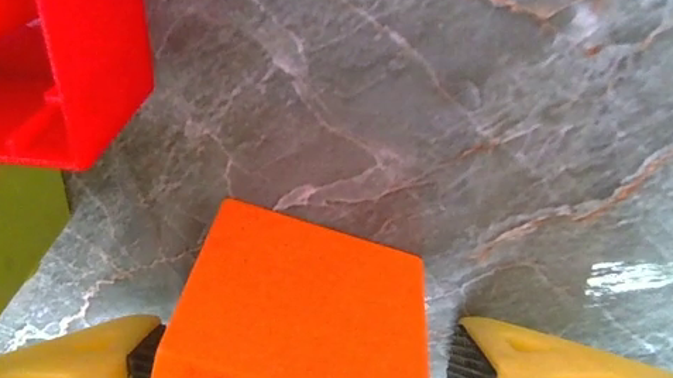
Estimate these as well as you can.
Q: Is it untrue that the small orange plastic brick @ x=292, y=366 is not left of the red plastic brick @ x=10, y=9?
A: no
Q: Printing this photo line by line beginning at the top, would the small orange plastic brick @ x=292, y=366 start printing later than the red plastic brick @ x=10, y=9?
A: yes
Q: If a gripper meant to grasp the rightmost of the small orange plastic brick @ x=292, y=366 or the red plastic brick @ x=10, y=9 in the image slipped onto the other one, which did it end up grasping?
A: the red plastic brick
